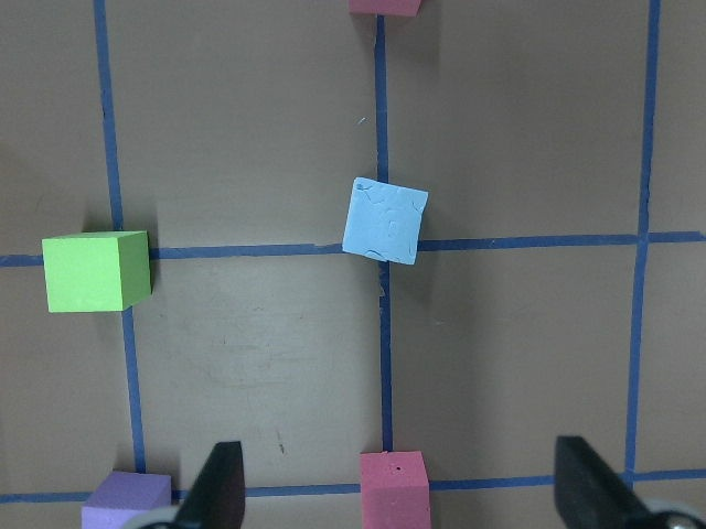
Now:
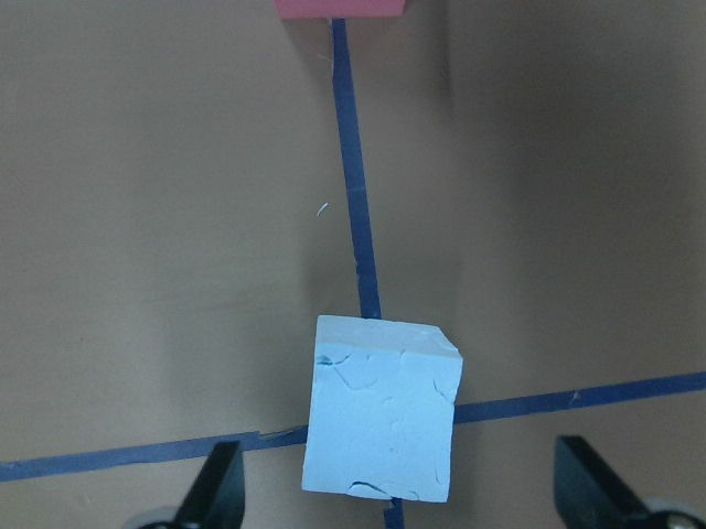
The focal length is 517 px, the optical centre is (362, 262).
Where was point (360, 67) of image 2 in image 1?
[390, 44]
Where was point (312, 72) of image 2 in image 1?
[364, 44]
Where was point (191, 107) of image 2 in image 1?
[297, 57]
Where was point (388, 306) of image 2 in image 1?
[392, 179]
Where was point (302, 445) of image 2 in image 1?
[337, 255]
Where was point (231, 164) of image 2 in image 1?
[315, 91]
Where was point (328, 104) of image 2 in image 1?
[371, 62]
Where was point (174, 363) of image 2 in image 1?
[272, 199]
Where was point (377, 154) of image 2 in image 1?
[395, 93]
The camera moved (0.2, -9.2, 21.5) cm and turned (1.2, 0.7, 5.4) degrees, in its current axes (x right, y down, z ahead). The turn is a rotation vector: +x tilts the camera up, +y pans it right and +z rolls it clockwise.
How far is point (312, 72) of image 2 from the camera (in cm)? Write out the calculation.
In image 1: (364, 44)
Lens distortion: small
Corrected for the turn = (364, 44) rotated by (-1.2, -0.7, -5.4) degrees = (338, 58)
Disparity in x = 338 - 312 = 26 px
Pixels from centre = 338 - 362 = -24 px
Depth = (focal length * move right - pixels from centre * move ahead) / disparity = (517 * 0.2 - (-24) * 21.5) / 26 = (103.4 - (-516)) / 26 = 619.4 / 26 = 23.8 cm
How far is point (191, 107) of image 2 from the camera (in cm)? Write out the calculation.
In image 1: (297, 57)
Lens distortion: small
Corrected for the turn = (297, 57) rotated by (-1.2, -0.7, -5.4) degrees = (273, 76)
Disparity in x = 273 - 191 = 82 px
Pixels from centre = 273 - 362 = -89 px
Depth = (focal length * move right - pixels from centre * move ahead) / disparity = (517 * 0.2 - (-89) * 21.5) / 82 = (103.4 - (-1913.5)) / 82 = 2016.9 / 82 = 24.6 cm
